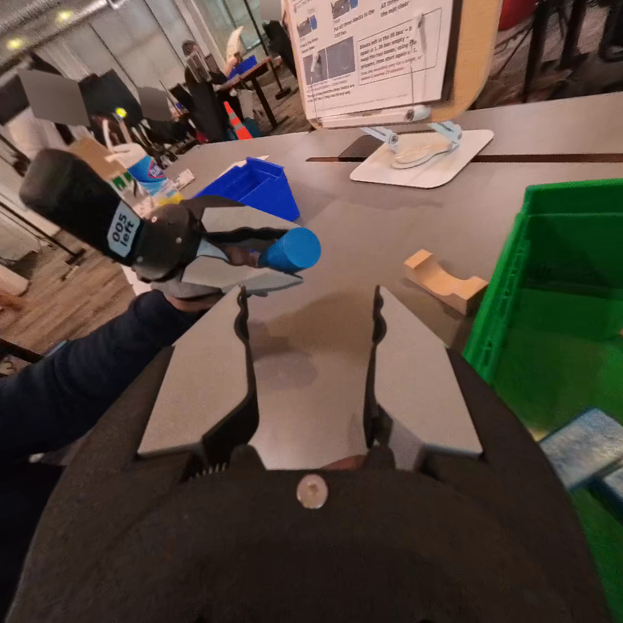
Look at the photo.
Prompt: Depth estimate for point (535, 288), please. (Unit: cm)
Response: about 26.4 centimetres

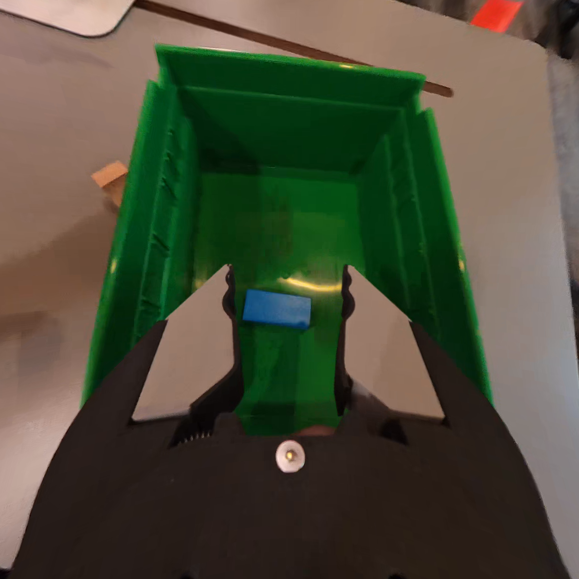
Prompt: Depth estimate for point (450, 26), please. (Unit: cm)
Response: about 38.4 centimetres

